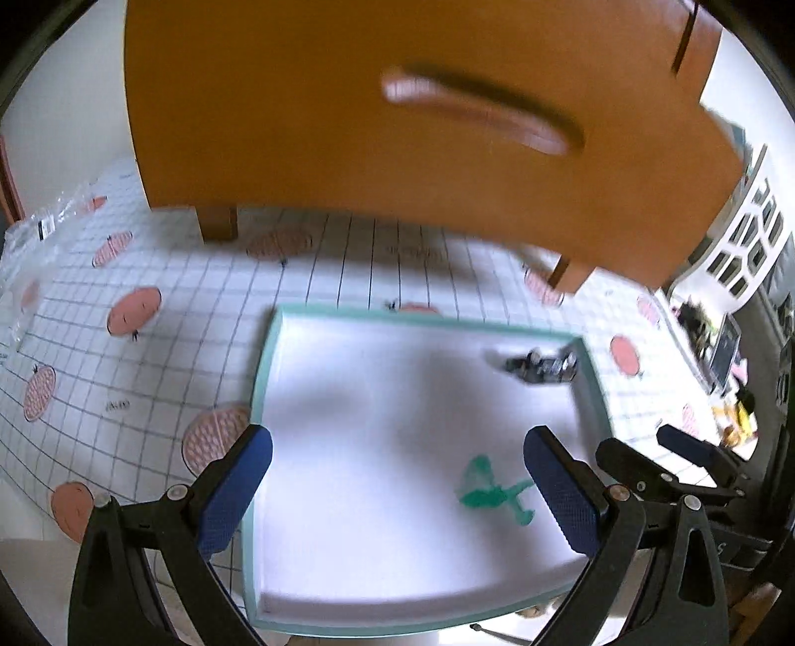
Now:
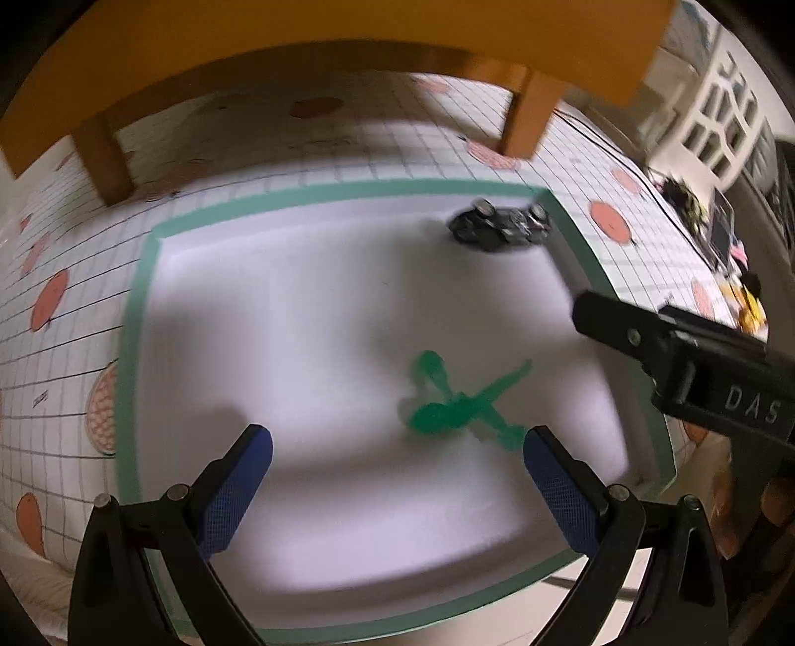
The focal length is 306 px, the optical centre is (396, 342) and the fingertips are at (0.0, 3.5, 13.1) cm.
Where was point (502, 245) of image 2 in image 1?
[540, 381]
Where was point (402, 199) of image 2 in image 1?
[477, 333]
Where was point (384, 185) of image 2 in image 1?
[464, 323]
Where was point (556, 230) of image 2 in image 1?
[580, 373]
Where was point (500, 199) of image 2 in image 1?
[546, 349]
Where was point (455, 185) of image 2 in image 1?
[515, 330]
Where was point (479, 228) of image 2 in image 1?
[527, 369]
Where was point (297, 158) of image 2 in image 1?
[395, 263]
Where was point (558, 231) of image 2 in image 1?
[582, 374]
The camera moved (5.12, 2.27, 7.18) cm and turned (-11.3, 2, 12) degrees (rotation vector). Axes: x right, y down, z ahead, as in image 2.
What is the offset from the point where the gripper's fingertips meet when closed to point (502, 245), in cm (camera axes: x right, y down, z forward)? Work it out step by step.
In image 1: (540, 381)
Lens distortion: too large to triangulate
Estimated depth ≈ 18.5 cm
Right of the camera ≈ 6.9 cm
Down from the camera ≈ -6.3 cm
Offset = (right, down, depth) − fingertips = (6.9, -6.3, 18.5) − (0.0, 3.5, 13.1) = (6.9, -9.8, 5.4) cm
Between the fingers? no
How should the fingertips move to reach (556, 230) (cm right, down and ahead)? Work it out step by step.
In image 1: (580, 373)
Lens distortion: too large to triangulate
Estimated depth ≈ 20.3 cm
Right of the camera ≈ 12.4 cm
Down from the camera ≈ -8.7 cm
Offset = (right, down, depth) − fingertips = (12.4, -8.7, 20.3) − (0.0, 3.5, 13.1) = (12.4, -12.2, 7.2) cm
Between the fingers? no
